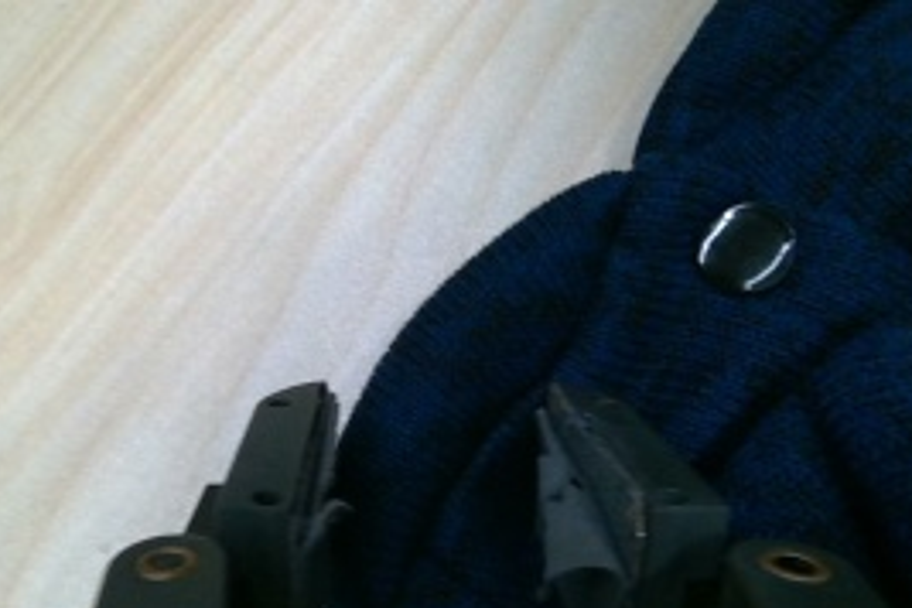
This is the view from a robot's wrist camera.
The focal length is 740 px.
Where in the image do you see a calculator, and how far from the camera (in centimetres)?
I can't tell, because I don't see any calculator.
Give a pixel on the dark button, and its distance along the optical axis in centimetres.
<746, 247>, 9.6 centimeters
